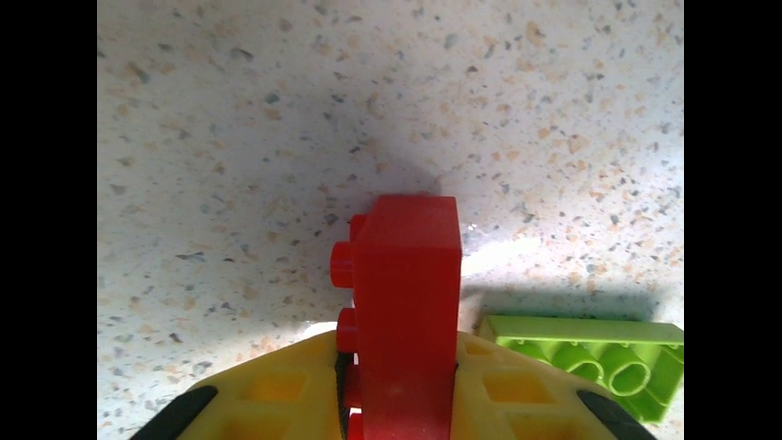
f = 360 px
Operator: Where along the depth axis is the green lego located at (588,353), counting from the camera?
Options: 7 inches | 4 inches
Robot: 4 inches
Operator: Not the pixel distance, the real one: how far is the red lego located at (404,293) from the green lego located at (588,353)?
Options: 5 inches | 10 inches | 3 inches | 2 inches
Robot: 3 inches
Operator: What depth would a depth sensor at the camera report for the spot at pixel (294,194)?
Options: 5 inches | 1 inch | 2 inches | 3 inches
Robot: 3 inches
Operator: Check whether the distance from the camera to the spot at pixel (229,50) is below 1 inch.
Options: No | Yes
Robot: No
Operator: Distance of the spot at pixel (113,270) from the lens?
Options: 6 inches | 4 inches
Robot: 4 inches
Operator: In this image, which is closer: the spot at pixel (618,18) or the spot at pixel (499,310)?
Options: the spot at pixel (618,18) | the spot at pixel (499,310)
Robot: the spot at pixel (618,18)
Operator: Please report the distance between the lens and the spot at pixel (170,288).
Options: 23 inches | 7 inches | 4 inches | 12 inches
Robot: 4 inches
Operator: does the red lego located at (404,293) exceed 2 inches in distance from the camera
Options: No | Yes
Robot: Yes
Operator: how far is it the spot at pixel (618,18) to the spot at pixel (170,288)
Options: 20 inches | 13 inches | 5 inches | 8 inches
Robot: 5 inches
